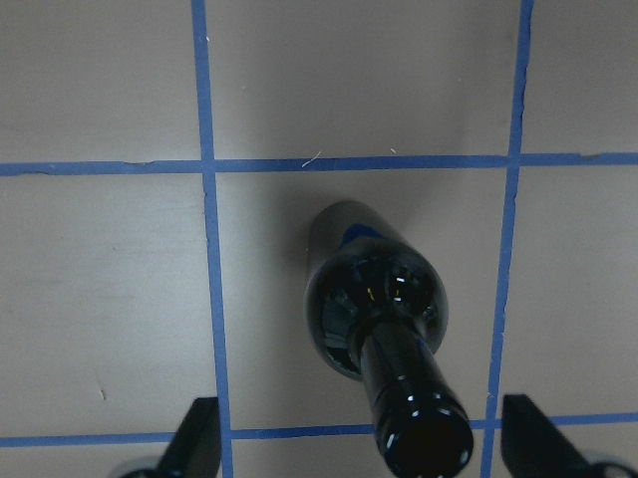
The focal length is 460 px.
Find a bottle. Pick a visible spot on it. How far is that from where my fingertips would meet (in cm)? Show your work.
Where the fingertips would meet: at (357, 405), depth ≈ 16.0 cm
Bottle: at (375, 296), depth ≈ 20.5 cm
Forward = object depth - fingertip depth = 20.5 - 16.0 = 4.5 cm
Right of the fingertips ≈ 1.1 cm
Down from the fingertips ≈ -3.3 cm
Straight-line distance = √(forward² + right² + down²) = √(4.5² + 1.1² + (-3.3)²) = 5.7 cm
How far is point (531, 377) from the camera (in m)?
0.411
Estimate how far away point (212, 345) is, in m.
0.391
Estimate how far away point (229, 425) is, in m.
0.410
